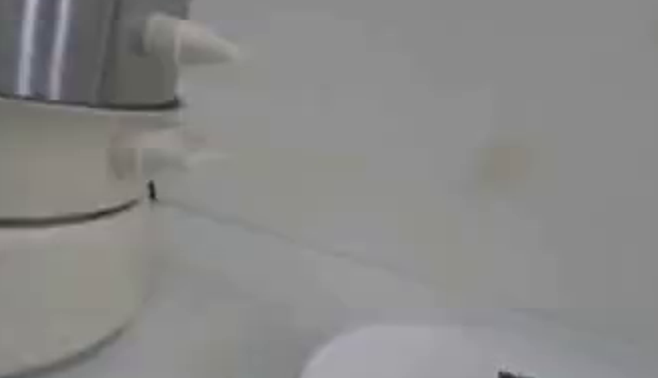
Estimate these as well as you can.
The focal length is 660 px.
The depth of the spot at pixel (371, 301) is sixty-one centimetres.
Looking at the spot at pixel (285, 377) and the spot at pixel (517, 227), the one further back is the spot at pixel (517, 227).
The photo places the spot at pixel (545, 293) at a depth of seventy-one centimetres.
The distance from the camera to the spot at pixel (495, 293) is seventy-one centimetres.
